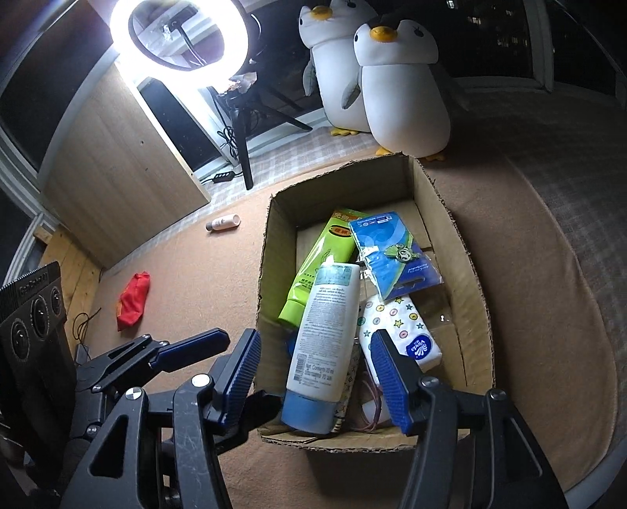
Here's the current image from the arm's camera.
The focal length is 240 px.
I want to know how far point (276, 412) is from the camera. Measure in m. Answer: About 0.106 m from the camera.
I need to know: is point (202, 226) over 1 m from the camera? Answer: nope
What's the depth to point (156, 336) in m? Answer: Close to 0.346 m.
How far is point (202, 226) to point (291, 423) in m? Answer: Looks like 0.402 m.
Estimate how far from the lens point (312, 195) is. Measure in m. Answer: Around 0.278 m.
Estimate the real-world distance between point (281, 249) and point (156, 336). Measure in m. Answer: About 0.289 m, straight-line.
